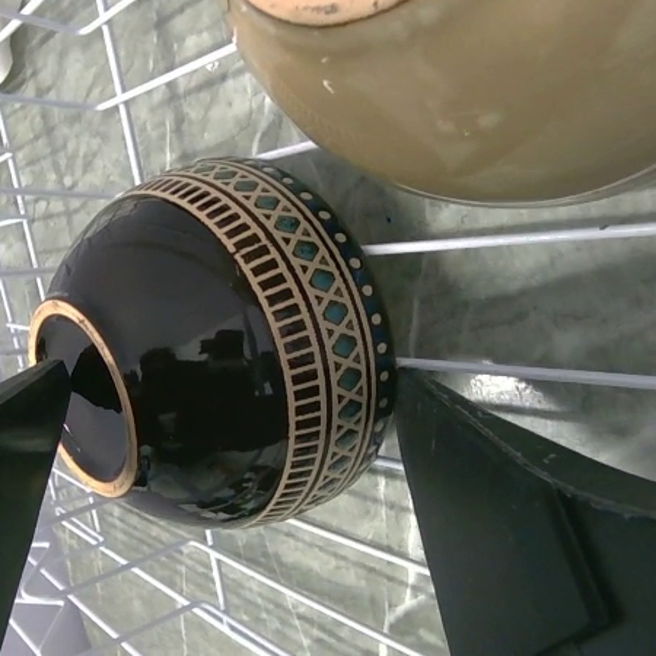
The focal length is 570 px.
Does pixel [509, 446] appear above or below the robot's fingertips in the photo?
below

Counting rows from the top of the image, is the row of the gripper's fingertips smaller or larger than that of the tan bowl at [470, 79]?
larger

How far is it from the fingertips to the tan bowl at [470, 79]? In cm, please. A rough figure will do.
10

